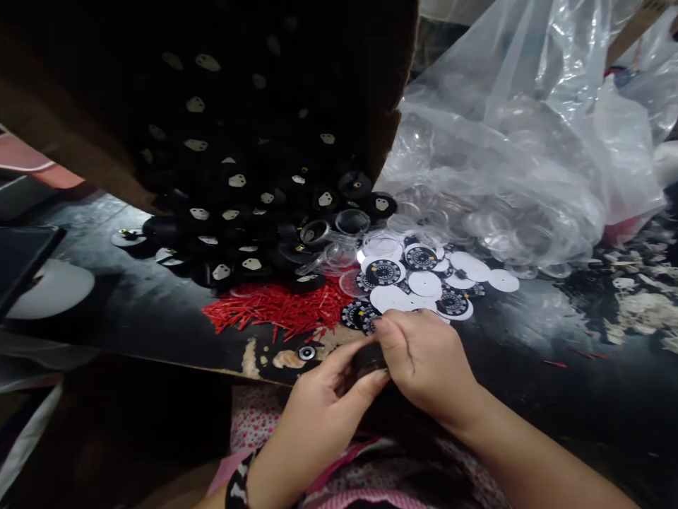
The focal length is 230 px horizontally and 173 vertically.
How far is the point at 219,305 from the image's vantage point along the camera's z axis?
29.0 centimetres

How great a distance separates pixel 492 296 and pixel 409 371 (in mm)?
211

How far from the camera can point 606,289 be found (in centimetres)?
28.4

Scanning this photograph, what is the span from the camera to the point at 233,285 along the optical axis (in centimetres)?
29.3

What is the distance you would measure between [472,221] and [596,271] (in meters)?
0.210

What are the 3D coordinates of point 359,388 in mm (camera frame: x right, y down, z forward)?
(17, 142, 178)

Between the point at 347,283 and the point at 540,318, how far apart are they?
26.2 centimetres

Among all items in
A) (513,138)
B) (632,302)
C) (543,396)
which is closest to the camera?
(543,396)

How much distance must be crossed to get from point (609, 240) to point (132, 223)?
687 mm

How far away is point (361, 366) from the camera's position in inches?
8.04

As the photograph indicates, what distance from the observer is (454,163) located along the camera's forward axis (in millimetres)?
368

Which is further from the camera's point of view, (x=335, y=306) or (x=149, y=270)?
(x=149, y=270)

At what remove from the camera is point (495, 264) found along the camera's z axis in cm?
32.1

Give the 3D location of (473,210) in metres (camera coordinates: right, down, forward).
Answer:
(0.206, -0.090, 0.328)

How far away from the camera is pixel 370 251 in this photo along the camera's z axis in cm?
31.7

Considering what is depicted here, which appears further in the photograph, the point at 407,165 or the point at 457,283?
the point at 407,165

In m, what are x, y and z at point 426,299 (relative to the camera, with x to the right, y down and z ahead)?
(0.114, 0.079, 0.285)

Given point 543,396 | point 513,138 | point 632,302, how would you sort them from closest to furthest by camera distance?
1. point 543,396
2. point 632,302
3. point 513,138

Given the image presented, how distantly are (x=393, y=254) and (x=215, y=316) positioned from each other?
0.796ft

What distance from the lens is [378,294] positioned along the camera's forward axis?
0.932 feet

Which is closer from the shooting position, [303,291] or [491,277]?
[303,291]

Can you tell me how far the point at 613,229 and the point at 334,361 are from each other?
1.477ft

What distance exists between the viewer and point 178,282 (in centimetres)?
31.7
